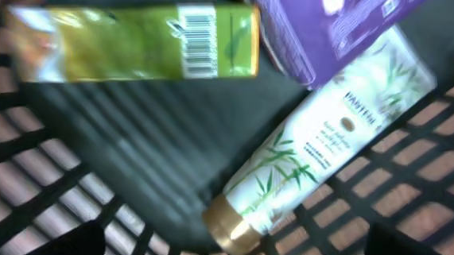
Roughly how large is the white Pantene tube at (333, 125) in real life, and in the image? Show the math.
True size: about 22.8 cm
Edges: (210, 233), (414, 55)
Size in pixels = sqrt((414 - 210)^2 + (233 - 55)^2) = 271 px
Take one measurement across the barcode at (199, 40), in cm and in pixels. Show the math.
True size: about 2.0 cm
Edges: (182, 42), (216, 40)
Size in pixels = sqrt((216 - 182)^2 + (42 - 40)^2) = 34 px
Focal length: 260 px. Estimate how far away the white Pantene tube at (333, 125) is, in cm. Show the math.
Distance from the camera = focal length * true size / size in pixels = 260 * 22.8 / 271 = 21.9 cm
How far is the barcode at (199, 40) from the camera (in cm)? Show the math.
Distance from the camera = focal length * true size / size in pixels = 260 * 2.0 / 34 = 15.3 cm
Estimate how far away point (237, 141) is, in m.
0.227
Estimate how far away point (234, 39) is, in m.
0.153
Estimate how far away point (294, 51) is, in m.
0.147
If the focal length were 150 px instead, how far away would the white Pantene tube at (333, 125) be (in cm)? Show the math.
Distance from the camera = focal length * true size / size in pixels = 150 * 22.8 / 271 = 12.6 cm
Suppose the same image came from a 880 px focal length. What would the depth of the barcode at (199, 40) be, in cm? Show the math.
Distance from the camera = focal length * true size / size in pixels = 880 * 2.0 / 34 = 51.8 cm
